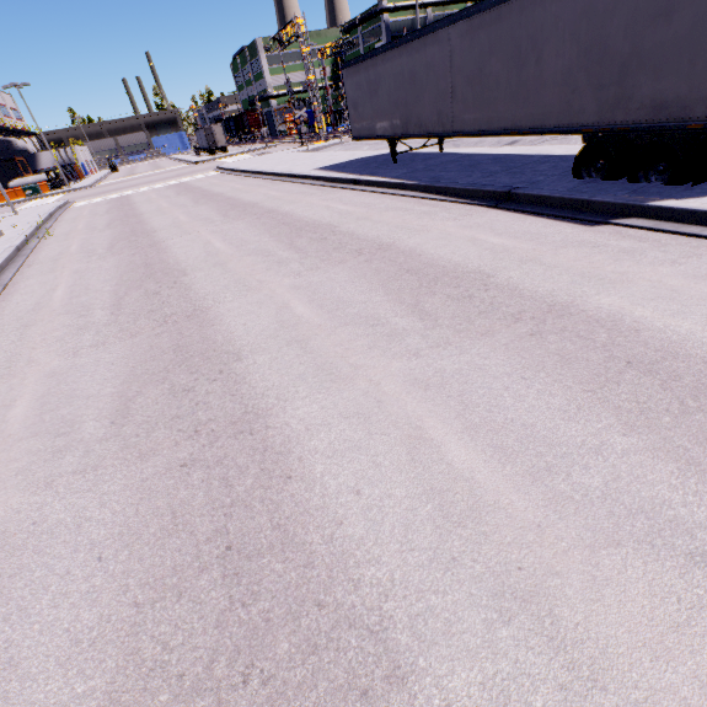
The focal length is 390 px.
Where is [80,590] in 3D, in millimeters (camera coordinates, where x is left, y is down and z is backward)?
(1836, 1598, -2652)

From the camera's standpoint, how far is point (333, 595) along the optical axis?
91.5 inches

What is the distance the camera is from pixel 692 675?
174cm

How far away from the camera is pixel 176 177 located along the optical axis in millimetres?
34031

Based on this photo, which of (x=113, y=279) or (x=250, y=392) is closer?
(x=250, y=392)

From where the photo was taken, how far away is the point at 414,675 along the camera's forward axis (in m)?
1.93

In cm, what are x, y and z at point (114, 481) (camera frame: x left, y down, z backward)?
(211, 113, -350)

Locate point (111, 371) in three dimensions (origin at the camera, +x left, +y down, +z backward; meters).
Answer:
(3.25, 0.25, -5.31)

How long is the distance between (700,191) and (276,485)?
8.17m

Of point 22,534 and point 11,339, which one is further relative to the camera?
point 11,339

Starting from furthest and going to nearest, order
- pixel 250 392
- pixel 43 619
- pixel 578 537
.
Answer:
pixel 250 392, pixel 43 619, pixel 578 537

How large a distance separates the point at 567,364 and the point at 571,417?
763 millimetres

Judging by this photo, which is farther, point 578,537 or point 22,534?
point 22,534

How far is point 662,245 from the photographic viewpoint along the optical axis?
5.64 metres

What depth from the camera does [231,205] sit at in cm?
1560

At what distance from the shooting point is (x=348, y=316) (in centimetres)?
547

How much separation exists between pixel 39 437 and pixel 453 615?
4535 mm

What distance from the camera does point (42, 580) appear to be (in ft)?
9.08

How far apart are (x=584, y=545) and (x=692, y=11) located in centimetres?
828

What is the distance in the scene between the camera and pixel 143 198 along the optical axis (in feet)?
78.3

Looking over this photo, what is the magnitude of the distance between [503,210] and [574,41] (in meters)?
3.32

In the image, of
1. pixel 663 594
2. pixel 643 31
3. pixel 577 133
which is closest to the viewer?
pixel 663 594

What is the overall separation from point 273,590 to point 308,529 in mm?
436
